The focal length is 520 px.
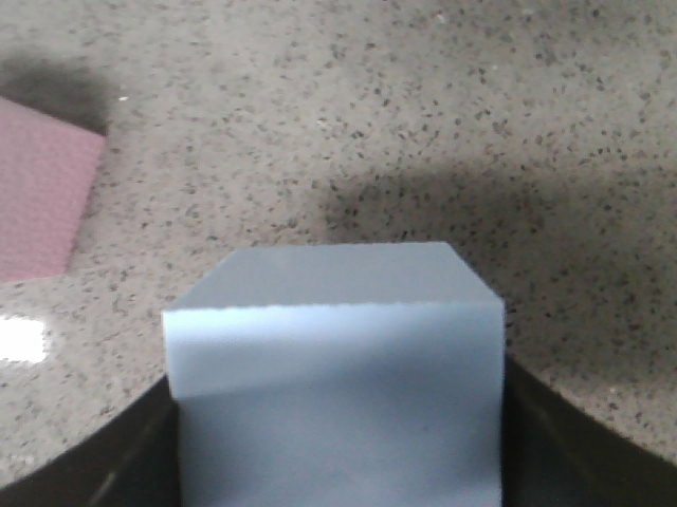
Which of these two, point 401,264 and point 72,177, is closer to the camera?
point 401,264

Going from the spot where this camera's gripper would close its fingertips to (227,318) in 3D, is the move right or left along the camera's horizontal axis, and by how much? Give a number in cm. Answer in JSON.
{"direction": "left", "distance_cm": 2.2}

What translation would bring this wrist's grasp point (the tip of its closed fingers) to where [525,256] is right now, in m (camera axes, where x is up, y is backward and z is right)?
(0.027, -0.063, 0.062)

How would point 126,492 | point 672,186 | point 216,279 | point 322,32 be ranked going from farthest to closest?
point 322,32
point 672,186
point 216,279
point 126,492

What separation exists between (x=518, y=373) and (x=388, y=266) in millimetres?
36

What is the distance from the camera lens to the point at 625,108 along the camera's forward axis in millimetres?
172

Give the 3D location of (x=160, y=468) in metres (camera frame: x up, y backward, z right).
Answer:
(-0.035, -0.081, -0.027)

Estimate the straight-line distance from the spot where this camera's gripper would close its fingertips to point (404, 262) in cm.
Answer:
3.0

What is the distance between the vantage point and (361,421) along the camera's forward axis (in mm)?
93

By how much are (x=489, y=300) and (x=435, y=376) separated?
1.6 cm

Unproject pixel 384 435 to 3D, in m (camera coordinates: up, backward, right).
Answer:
(-0.035, -0.094, 0.009)

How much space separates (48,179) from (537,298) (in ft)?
0.581

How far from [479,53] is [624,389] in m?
0.123

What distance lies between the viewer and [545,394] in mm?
88

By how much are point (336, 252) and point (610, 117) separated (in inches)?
4.22

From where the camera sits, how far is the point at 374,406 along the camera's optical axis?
9.3cm

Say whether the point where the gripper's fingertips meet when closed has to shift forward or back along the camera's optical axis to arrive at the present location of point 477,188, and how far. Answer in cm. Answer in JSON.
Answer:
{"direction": "forward", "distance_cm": 6.5}

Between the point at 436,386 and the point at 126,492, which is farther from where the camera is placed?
the point at 436,386

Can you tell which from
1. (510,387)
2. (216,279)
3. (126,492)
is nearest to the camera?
(126,492)

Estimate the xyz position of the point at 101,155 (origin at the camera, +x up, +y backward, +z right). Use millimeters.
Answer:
(34, -210, -94)

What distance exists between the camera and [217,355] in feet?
0.305

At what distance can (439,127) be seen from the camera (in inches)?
7.24

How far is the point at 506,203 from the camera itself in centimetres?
18.0

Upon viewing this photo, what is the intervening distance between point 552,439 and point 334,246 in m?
0.080

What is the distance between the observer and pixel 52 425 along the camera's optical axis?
22.0cm

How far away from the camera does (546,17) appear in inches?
6.94
